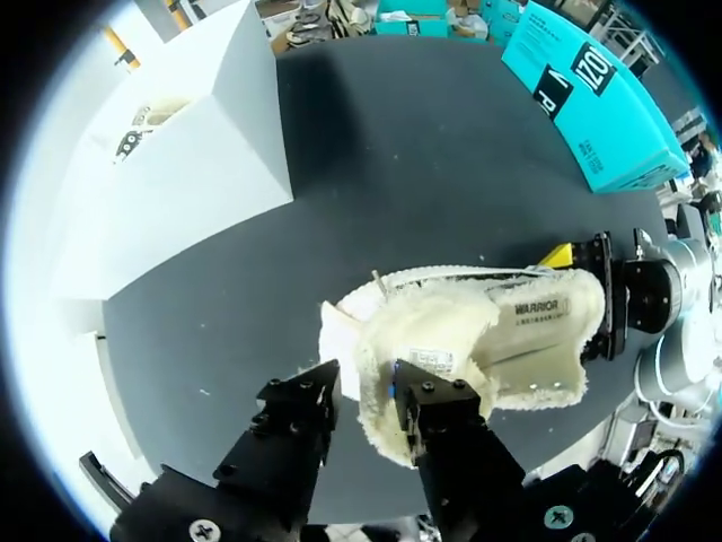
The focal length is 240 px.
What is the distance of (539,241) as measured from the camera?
0.201 m

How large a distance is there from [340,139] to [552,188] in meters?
0.252

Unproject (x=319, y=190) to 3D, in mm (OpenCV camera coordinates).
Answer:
(-45, -83, 212)

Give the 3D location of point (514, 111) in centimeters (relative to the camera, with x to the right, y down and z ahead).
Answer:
(20.2, -22.9, 22.0)

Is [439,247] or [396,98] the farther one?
[396,98]

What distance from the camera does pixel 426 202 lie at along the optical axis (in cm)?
20.8

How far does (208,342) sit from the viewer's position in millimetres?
199

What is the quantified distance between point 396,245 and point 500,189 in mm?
130

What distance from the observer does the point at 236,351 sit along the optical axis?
197 mm

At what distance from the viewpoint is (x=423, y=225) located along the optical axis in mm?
206

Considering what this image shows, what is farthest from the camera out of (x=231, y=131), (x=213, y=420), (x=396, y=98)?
(x=396, y=98)

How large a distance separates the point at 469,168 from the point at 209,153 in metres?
0.229

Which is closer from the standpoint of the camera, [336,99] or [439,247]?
[439,247]

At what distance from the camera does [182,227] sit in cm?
16.4

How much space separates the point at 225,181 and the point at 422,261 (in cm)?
17.2

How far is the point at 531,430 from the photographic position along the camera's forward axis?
0.179 metres

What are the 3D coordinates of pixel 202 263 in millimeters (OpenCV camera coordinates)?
(-173, -15, 206)

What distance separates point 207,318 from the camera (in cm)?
20.1

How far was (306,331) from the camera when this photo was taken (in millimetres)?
198

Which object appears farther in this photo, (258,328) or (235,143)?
(258,328)

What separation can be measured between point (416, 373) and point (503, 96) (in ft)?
1.207

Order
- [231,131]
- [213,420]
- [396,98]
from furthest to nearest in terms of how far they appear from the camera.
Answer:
[396,98] > [213,420] > [231,131]

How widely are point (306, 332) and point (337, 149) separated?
180mm
